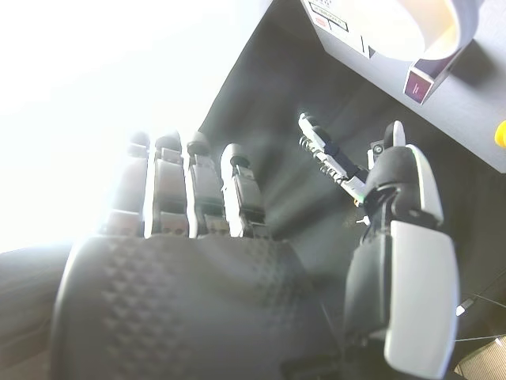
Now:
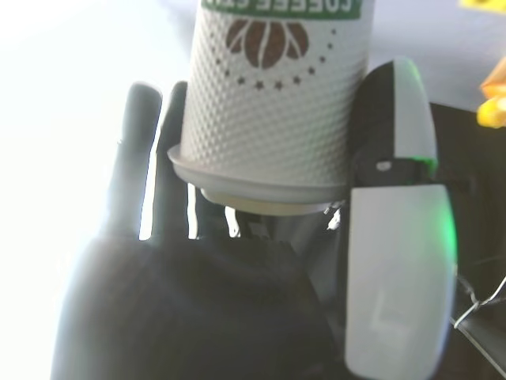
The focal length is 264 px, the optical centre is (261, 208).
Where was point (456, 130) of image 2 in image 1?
[451, 165]
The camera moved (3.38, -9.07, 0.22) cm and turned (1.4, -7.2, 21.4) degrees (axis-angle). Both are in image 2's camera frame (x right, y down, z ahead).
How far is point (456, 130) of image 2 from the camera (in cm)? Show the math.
Match in image 1: (451, 165)
Lens distortion: too large to triangulate
Depth by eye ≈ 56.2 cm
